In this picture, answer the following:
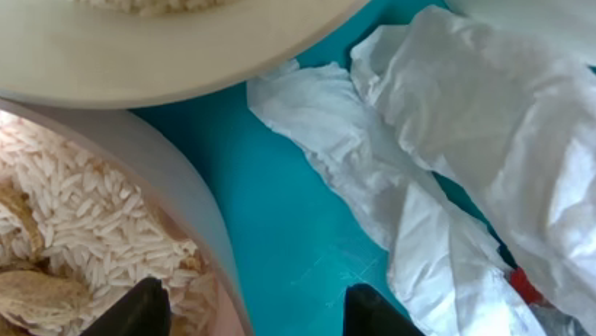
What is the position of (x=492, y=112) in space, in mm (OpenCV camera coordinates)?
(29, -8, 73)

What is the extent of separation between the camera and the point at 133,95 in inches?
2.72

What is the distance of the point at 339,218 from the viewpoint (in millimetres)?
134

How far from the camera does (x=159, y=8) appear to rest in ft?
0.32

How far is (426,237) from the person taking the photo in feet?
0.33

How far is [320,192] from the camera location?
0.429 feet

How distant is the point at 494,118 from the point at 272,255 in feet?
0.27

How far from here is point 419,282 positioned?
0.10 meters

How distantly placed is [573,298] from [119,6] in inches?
3.79

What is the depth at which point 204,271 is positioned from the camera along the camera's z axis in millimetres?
123

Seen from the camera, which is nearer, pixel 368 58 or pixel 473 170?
pixel 473 170

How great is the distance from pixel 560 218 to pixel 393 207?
0.144 ft

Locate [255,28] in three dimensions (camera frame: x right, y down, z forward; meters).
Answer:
(-0.007, -0.024, 0.080)

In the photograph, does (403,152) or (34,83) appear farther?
(403,152)

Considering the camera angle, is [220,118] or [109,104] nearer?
[109,104]

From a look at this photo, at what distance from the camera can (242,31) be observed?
81mm

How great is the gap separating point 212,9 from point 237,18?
0.01m

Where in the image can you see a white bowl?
(10, 32)
